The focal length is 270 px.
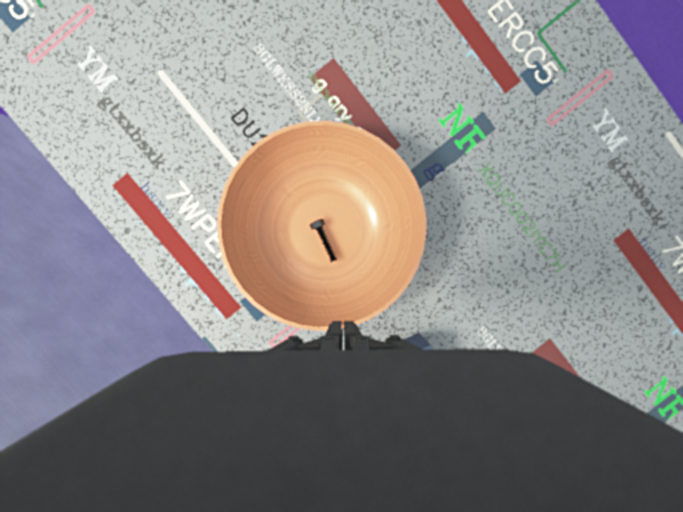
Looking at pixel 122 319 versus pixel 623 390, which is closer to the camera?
pixel 623 390

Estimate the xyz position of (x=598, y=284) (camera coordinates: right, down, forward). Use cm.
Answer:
(25.9, 2.9, 27.5)

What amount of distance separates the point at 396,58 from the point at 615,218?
0.876ft

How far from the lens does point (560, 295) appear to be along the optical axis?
27.5 cm

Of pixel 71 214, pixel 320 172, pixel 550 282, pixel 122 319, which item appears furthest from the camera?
pixel 71 214

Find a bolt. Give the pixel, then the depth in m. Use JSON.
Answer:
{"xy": [323, 238], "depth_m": 0.254}

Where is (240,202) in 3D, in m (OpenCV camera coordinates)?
(-0.085, -0.045, 0.230)

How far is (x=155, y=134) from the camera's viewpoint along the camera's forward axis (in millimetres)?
259

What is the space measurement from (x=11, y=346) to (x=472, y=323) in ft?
2.25

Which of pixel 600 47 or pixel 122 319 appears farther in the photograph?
pixel 122 319

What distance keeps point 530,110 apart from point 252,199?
277 millimetres

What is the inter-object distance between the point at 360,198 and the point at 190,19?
23.0 cm

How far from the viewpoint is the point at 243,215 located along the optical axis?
23.6 cm

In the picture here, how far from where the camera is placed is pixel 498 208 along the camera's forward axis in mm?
269

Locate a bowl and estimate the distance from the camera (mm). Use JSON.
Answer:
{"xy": [351, 211], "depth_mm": 263}

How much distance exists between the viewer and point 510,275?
27.3 centimetres

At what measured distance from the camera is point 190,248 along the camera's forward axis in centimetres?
26.6

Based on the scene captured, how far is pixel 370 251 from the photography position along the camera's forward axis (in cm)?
26.1

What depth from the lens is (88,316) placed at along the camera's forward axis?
0.58 metres
